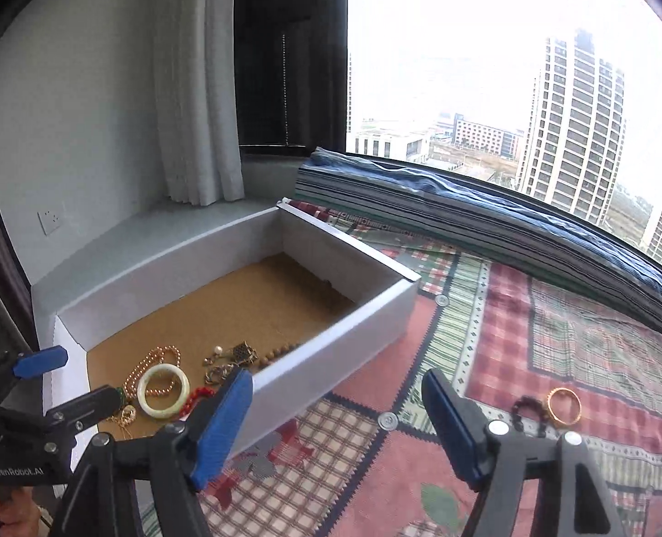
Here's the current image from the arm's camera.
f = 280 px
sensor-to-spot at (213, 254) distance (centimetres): 48
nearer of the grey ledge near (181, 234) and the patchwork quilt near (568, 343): patchwork quilt
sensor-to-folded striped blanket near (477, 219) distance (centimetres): 55
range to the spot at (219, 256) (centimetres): 49
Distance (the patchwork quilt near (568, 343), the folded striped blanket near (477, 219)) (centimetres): 33
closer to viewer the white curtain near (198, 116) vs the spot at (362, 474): spot at (362, 474)
